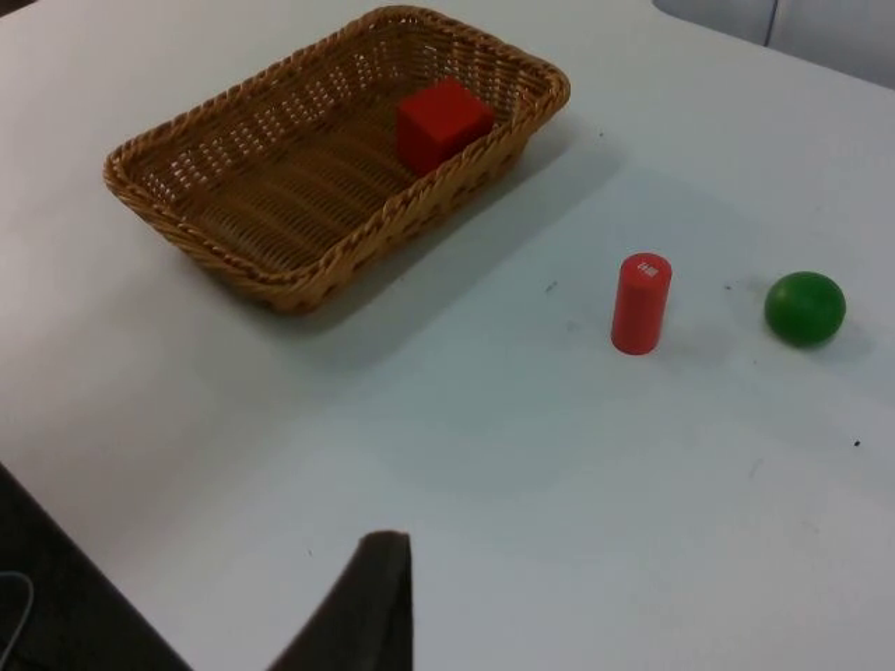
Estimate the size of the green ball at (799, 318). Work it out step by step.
Real size ≈ 4.4 cm
Opposite edges: (787, 343), (821, 274)
Size in pixels = sqrt((821 - 787)^2 + (343 - 274)^2) = 77 px
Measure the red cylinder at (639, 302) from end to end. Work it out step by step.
Real size ≈ 6.4 cm
Opposite edges: (631, 353), (649, 251)
Size in pixels = sqrt((649 - 631)^2 + (353 - 251)^2) = 104 px
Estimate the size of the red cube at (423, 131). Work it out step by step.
Real size ≈ 7.1 cm
Opposite edges: (394, 152), (474, 96)
Size in pixels = sqrt((474 - 394)^2 + (152 - 96)^2) = 98 px
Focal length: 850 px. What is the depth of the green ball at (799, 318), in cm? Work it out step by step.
Depth = focal length * real size / size in pixels = 850 * 4.4 / 77 = 48.6 cm
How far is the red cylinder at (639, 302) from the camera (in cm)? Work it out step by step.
Depth = focal length * real size / size in pixels = 850 * 6.4 / 104 = 52.3 cm
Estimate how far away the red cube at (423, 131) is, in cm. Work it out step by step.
Depth = focal length * real size / size in pixels = 850 * 7.1 / 98 = 61.6 cm
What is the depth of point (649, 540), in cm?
43.5
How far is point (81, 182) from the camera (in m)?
0.662
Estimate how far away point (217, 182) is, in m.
0.616
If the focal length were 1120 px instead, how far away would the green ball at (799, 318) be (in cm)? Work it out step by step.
Depth = focal length * real size / size in pixels = 1120 * 4.4 / 77 = 64.0 cm
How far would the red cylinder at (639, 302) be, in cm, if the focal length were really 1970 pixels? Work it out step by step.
Depth = focal length * real size / size in pixels = 1970 * 6.4 / 104 = 121.2 cm
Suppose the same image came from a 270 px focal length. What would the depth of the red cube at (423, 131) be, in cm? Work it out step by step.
Depth = focal length * real size / size in pixels = 270 * 7.1 / 98 = 19.6 cm
